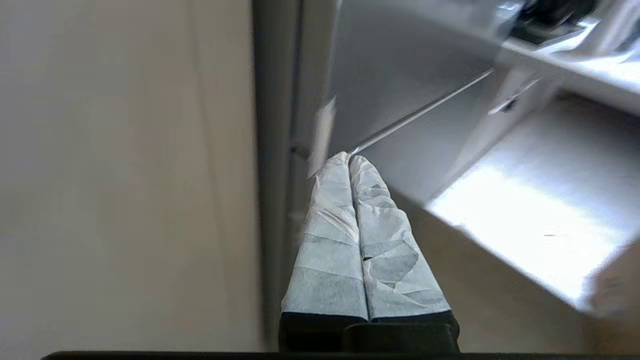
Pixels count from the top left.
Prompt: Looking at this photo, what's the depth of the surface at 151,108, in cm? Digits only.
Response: 26.3

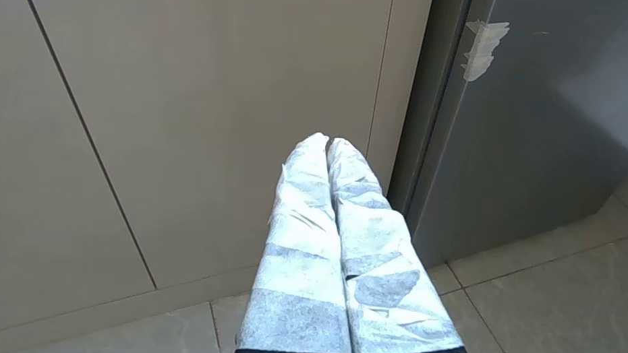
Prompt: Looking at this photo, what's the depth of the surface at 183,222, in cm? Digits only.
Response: 76.5

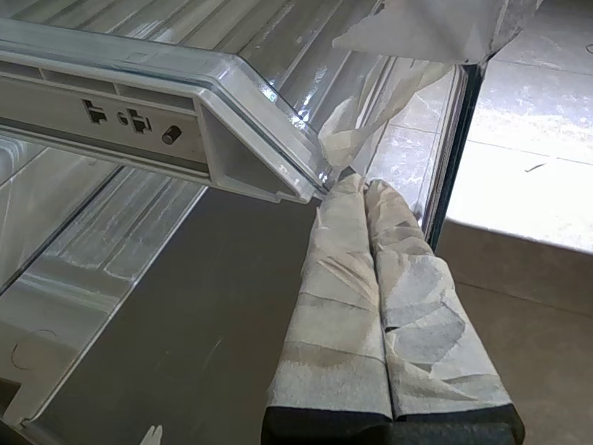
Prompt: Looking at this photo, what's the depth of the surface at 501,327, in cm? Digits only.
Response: 113.4

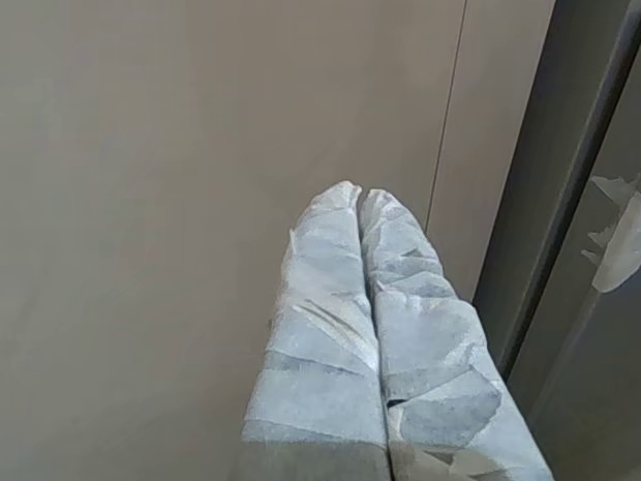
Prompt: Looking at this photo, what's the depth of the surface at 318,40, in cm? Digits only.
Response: 33.1

